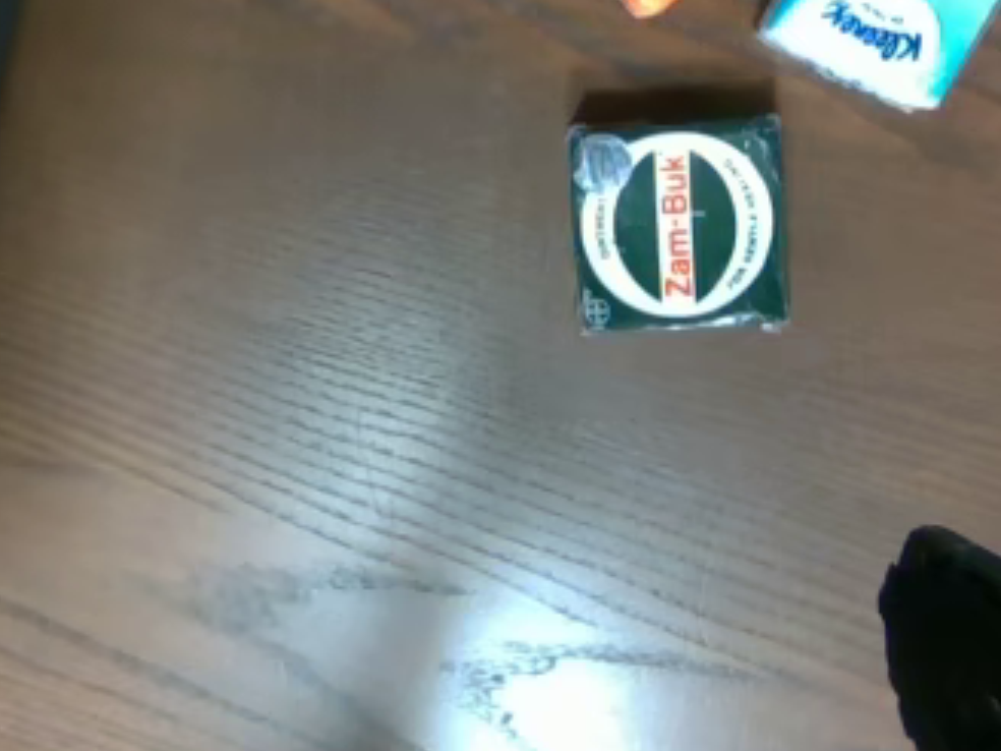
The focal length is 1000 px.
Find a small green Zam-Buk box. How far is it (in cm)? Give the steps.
Position in the image: (679, 187)
Opposite edges: (575, 232), (783, 222)
Apparent size = sqrt((783 - 575)**2 + (232 - 222)**2) = 208 px
Physical size ~ 6.0 cm
Depth = focal length * physical size / apparent size = 1000 * 6.0 / 208 = 28.8 cm
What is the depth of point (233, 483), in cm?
35.9
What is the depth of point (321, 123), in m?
0.33
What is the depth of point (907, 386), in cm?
31.3
